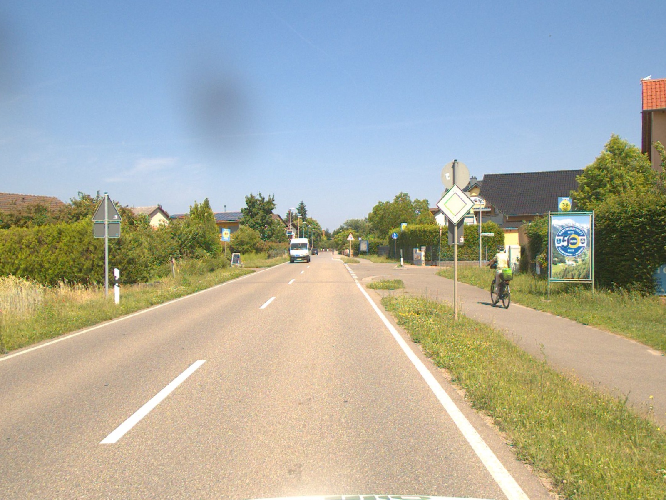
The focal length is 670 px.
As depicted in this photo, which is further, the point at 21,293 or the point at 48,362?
the point at 21,293

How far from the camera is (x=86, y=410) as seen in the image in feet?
21.4

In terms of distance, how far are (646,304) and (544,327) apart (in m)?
6.35

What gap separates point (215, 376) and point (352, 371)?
170 cm

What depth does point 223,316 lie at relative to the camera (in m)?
15.6

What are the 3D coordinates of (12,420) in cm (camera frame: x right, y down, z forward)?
(-294, 149, 621)

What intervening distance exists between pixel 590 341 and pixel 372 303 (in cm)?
667

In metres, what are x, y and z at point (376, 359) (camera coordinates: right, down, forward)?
(0.61, 1.45, 9.33)

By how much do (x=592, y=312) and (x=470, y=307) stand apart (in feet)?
10.9

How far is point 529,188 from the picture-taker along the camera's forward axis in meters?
63.6

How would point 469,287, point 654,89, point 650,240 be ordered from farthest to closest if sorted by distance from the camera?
point 654,89 → point 469,287 → point 650,240

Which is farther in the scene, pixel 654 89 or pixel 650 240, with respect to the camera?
pixel 654 89

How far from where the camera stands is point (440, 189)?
14045 millimetres

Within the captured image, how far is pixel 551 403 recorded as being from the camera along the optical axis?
21.7 ft

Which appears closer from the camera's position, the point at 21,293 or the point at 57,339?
the point at 57,339

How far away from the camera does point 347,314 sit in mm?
15998

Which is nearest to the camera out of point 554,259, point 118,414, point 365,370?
point 118,414

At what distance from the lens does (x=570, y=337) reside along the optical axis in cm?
1408

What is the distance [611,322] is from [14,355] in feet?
42.1

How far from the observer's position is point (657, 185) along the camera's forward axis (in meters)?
22.2

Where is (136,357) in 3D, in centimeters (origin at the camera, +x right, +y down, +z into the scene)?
(-285, 148, 978)

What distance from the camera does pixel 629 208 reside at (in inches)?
829

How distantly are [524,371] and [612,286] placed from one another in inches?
625
